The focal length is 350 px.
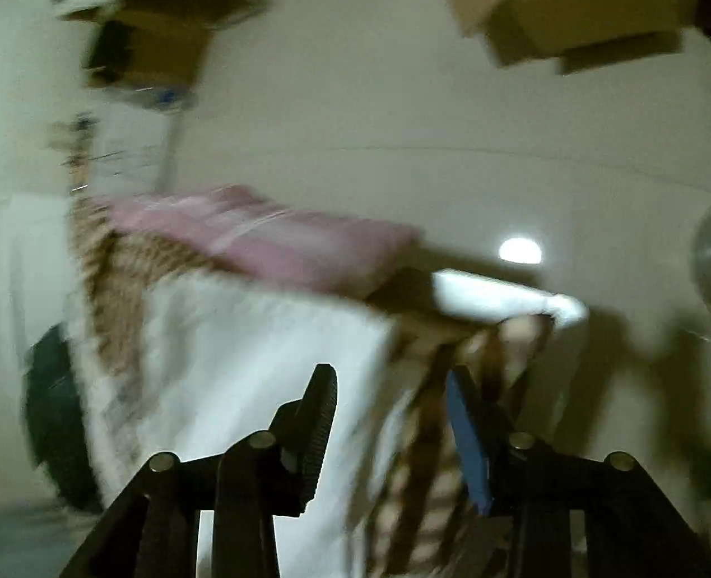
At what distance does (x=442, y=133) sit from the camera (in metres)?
0.754

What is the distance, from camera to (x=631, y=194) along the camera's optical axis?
494mm

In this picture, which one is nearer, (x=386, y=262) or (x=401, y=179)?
(x=386, y=262)

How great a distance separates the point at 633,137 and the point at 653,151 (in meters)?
0.050

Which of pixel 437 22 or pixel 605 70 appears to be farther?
pixel 437 22

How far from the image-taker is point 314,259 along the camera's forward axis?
1.035ft

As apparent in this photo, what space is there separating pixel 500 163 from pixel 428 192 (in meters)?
0.184

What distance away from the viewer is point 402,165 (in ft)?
2.714

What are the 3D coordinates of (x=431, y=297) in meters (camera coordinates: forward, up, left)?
(0.382, -0.010, -0.086)

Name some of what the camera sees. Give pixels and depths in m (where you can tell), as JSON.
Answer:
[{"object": "white pants", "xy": [236, 387]}, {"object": "pink folded cloth", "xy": [281, 241], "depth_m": 0.334}]

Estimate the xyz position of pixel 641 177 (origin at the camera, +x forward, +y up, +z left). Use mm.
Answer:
(476, 222, -556)

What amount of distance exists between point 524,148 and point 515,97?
0.134 m

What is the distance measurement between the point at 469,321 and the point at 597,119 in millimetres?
567

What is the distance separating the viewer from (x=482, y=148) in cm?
69.4

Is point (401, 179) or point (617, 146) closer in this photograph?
point (617, 146)

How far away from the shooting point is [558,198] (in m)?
0.595

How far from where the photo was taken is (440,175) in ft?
2.499

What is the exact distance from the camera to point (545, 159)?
0.606 metres
